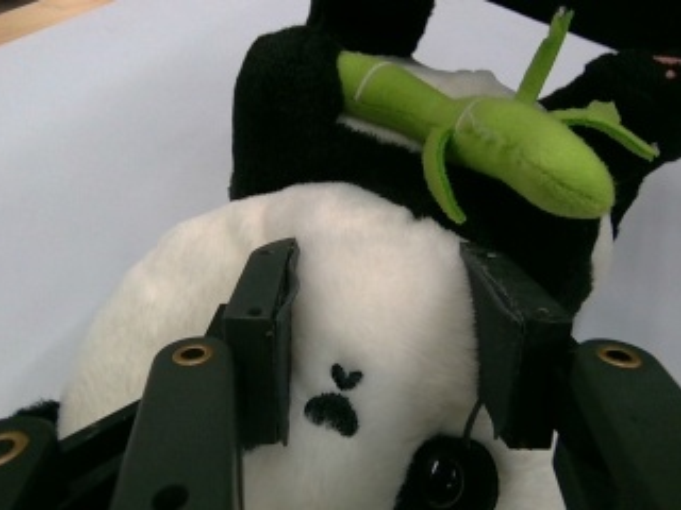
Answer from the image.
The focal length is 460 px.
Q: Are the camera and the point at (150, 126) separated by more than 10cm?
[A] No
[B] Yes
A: [B]
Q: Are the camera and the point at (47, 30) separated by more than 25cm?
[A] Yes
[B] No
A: [A]
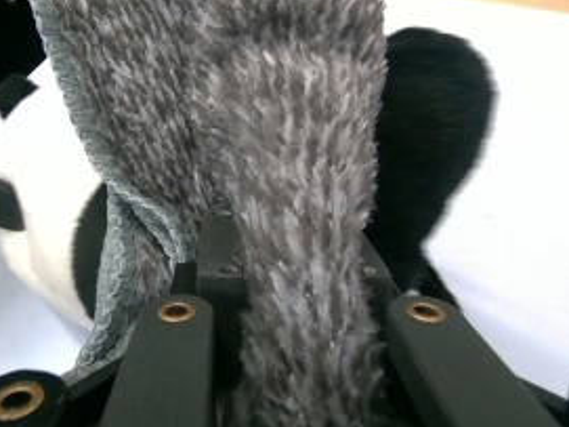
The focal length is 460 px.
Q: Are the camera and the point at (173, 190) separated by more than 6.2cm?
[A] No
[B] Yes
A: [B]
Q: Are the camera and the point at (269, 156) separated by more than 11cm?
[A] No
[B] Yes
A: [A]
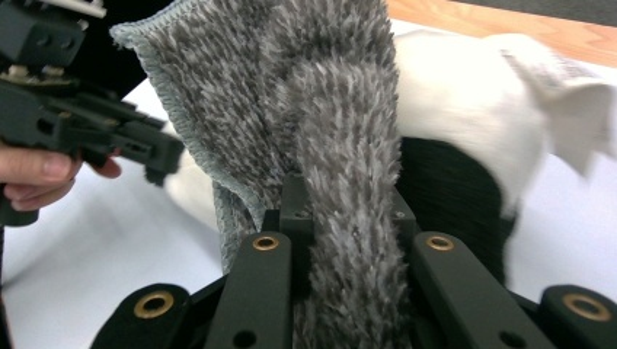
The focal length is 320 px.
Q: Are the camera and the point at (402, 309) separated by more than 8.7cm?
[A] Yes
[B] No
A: [B]
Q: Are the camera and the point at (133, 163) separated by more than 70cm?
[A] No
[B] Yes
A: [A]
